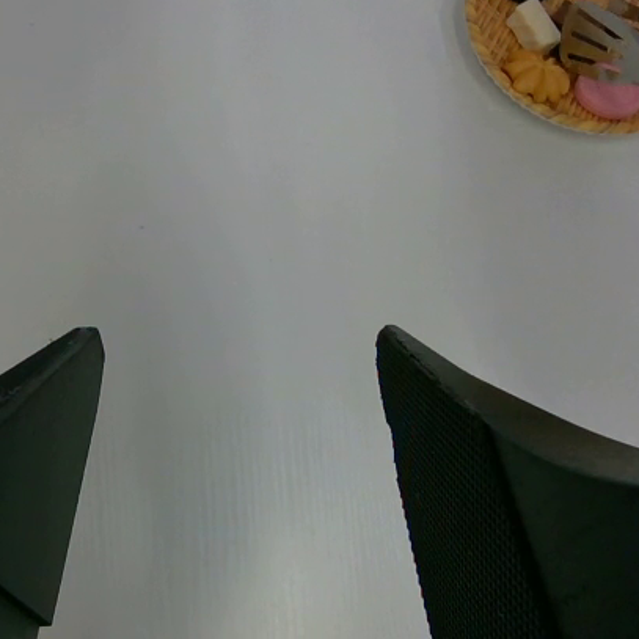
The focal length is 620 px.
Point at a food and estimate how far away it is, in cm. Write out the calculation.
Location: (539, 77)
Opposite edges: (507, 59), (563, 93)
Span in the image = √((563 - 507)² + (93 - 59)²) = 66 px
Actual span ≈ 4.3 cm
Depth = focal length · actual span / span in the image = 620 · 4.3 / 66 = 40.4 cm
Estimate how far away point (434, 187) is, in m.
0.408
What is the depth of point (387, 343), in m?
0.142
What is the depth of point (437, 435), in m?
0.103
